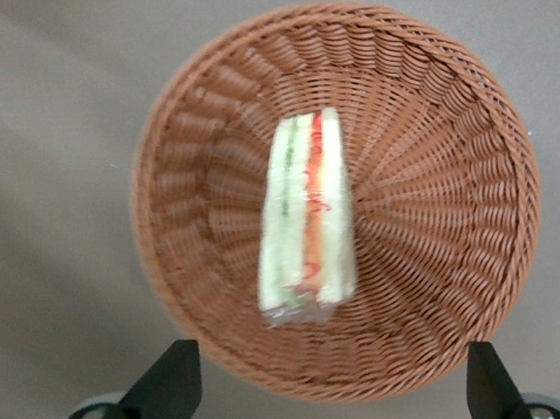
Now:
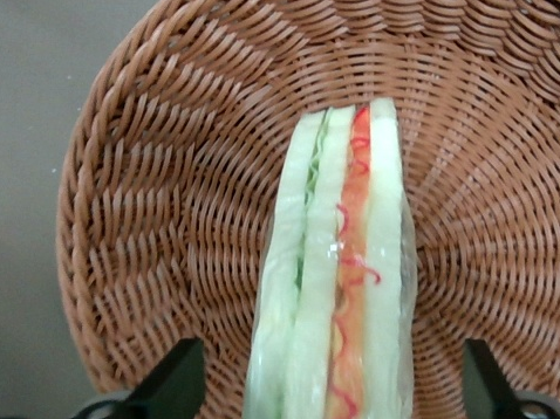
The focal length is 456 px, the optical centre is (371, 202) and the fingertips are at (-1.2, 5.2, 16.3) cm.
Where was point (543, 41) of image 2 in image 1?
[422, 69]
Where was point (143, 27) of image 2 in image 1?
[182, 73]
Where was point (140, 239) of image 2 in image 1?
[179, 205]
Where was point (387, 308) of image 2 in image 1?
[334, 222]
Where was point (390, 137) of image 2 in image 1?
[335, 131]
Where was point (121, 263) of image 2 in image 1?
[169, 221]
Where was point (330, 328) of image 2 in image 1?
[303, 234]
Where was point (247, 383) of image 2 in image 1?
[261, 266]
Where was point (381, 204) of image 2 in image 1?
[329, 169]
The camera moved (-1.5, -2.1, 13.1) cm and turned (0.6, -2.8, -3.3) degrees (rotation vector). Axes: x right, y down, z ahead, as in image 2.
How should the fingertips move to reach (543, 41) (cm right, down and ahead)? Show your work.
Same point in image 1: (422, 69)
Lens distortion: small
With the camera's turn undone = (422, 69) rotated by (-0.6, 2.8, 3.3) degrees = (452, 77)
Parallax in x = 452 - 543 = -91 px
Pixels from centre = 452 - 371 = 81 px
Depth = (focal length · move right - pixels from centre · move ahead) / parallax = (456 · (-1.5) - 81 · 13.1) / (-91) = (-684 - 1061.1) / (-91) = -1745.1 / (-91) = 19.2 cm
Right of the camera = (x - centre x) · depth / focal length = (543 - 371) · 19.2 / 456 = 7.2 cm
Down from the camera = (y - centre y) · depth / focal length = (41 - 202) · 19.2 / 456 = -6.8 cm
Offset = (right, down, depth) - fingertips = (7.2, -6.8, 19.2) - (-1.2, 5.2, 16.3) = (8.4, -12.0, 2.9) cm
Would the fingertips close on that exact spot? no
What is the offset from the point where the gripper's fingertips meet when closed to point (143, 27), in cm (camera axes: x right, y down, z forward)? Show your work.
Same point in image 1: (182, 73)
Lens distortion: small
With the camera's turn undone = (182, 73) rotated by (-0.6, 2.8, 3.3) degrees = (215, 71)
Parallax in x = 215 - 143 = 72 px
Pixels from centre = 215 - 371 = -156 px
Depth = (focal length · move right - pixels from centre · move ahead) / parallax = (456 · (-1.5) - (-156) · 13.1) / 72 = (-684 - (-2043.6)) / 72 = 1359.6 / 72 = 18.9 cm
Right of the camera = (x - centre x) · depth / focal length = (143 - 371) · 18.9 / 456 = -9.4 cm
Down from the camera = (y - centre y) · depth / focal length = (27 - 202) · 18.9 / 456 = -7.3 cm
Offset = (right, down, depth) - fingertips = (-9.4, -7.3, 18.9) - (-1.2, 5.2, 16.3) = (-8.2, -12.5, 2.6) cm
Would the fingertips close on that exact spot? no
